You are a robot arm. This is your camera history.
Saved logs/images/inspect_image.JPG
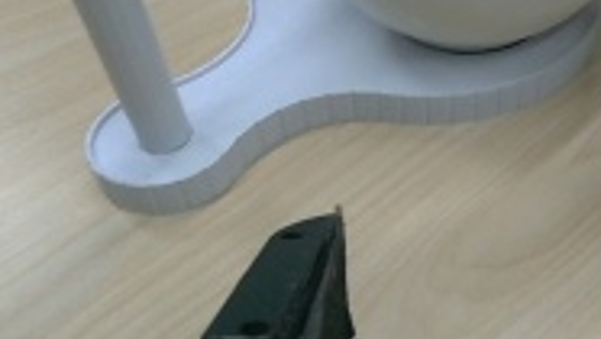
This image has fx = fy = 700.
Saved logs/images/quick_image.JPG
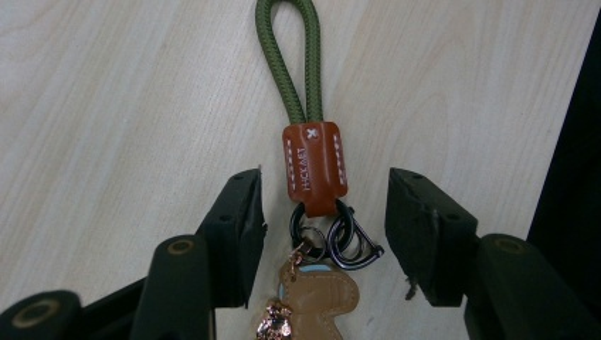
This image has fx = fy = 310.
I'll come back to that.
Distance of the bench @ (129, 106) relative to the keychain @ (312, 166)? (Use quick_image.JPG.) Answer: 3.3 inches.
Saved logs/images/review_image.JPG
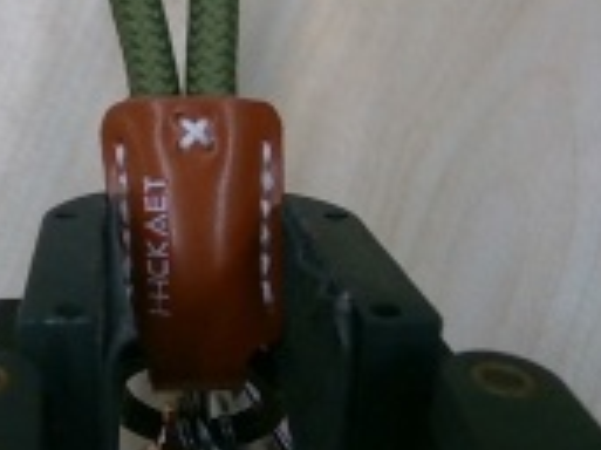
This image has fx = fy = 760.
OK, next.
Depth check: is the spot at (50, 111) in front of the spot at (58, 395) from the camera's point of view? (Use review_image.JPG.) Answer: No.
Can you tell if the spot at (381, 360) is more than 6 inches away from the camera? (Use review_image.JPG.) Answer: No.
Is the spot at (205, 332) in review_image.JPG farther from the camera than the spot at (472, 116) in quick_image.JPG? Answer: No.
